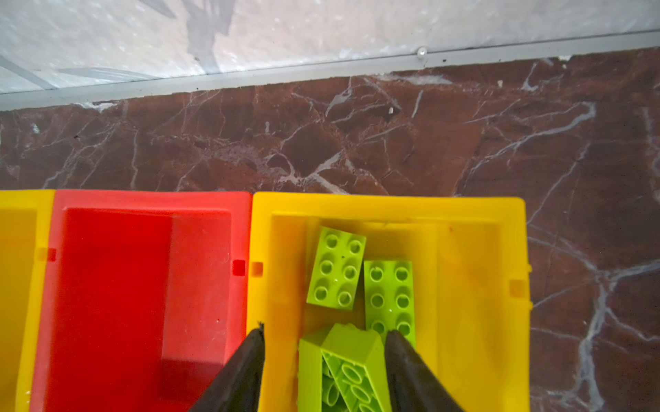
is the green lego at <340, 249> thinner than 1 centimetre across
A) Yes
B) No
B
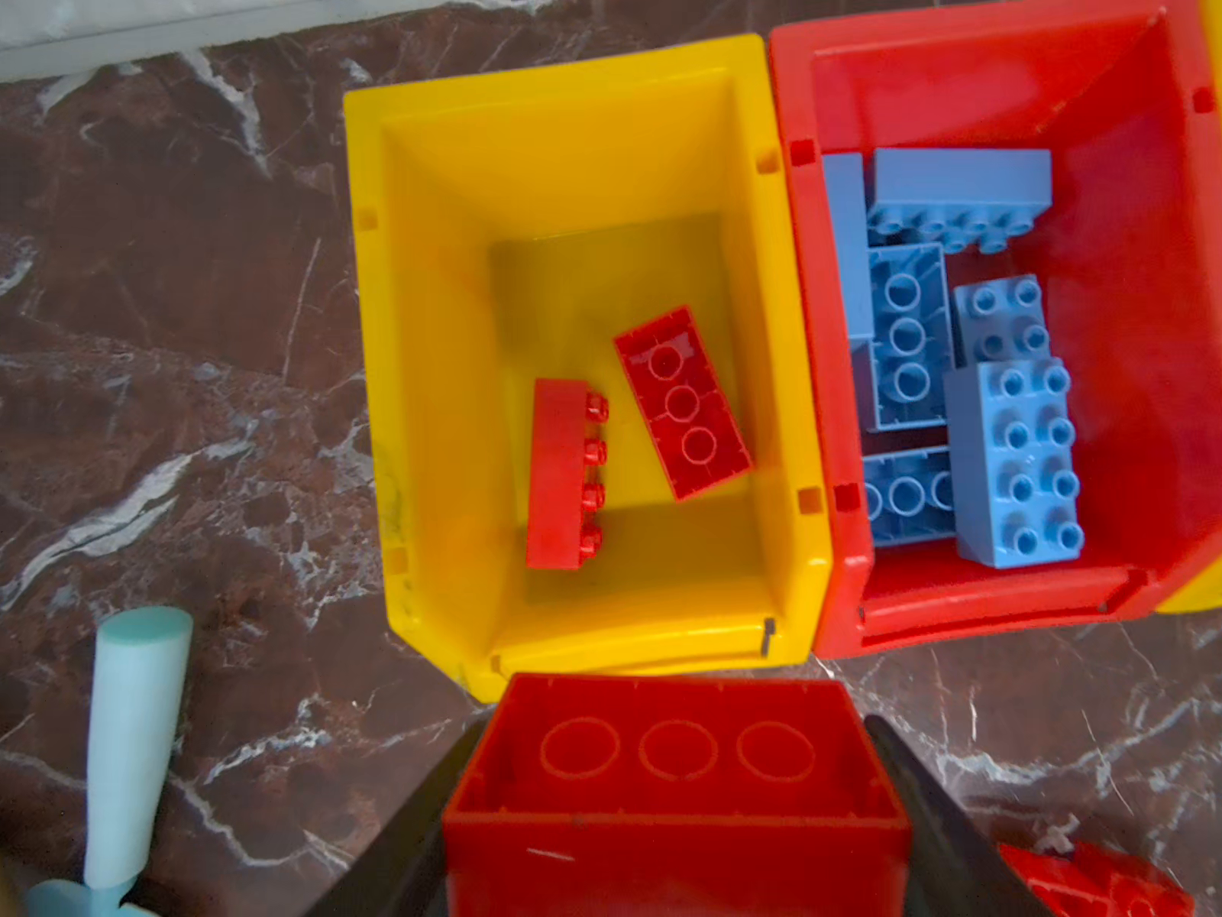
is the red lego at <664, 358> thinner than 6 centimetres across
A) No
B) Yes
B
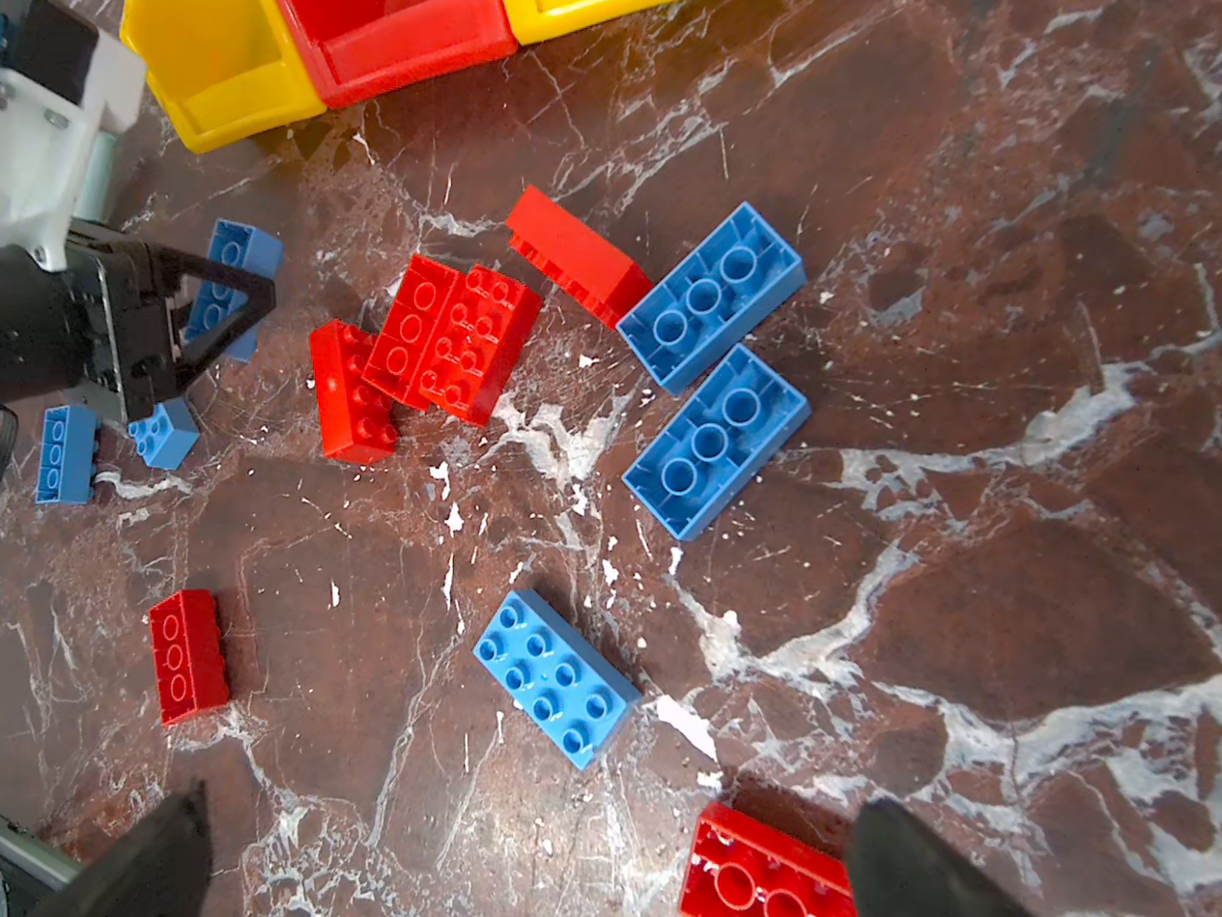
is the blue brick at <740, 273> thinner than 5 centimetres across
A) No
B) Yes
B
